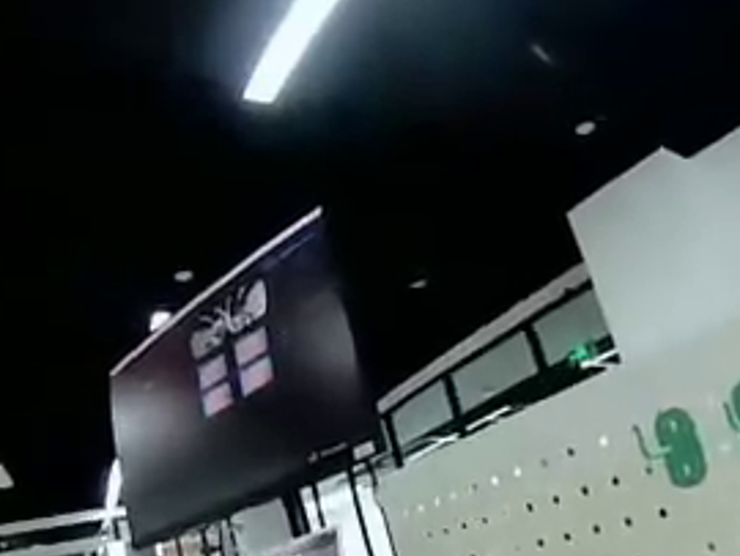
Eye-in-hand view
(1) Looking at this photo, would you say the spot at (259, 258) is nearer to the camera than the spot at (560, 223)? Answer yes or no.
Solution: Yes.
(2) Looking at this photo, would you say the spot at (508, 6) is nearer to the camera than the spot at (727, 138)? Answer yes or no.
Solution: Yes.
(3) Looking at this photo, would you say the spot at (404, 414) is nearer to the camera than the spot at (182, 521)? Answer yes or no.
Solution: No.
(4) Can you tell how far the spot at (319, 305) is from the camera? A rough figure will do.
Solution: ~0.8 m.
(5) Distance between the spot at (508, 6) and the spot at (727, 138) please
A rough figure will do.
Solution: ~1.4 m.
